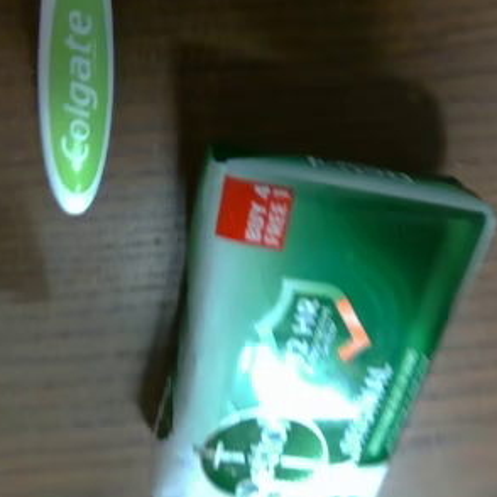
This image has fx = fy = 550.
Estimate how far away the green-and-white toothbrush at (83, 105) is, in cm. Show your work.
Physical size ≈ 1.3 cm
Opposite edges: (39, 105), (112, 105)
Size in pixels = 112 - 39 = 73 px
Depth = focal length * physical size / size in pixels = 550 * 1.3 / 73 = 9.8 cm
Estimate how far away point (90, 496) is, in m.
0.160
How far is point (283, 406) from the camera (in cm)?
11.3
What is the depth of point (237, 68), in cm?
10.8
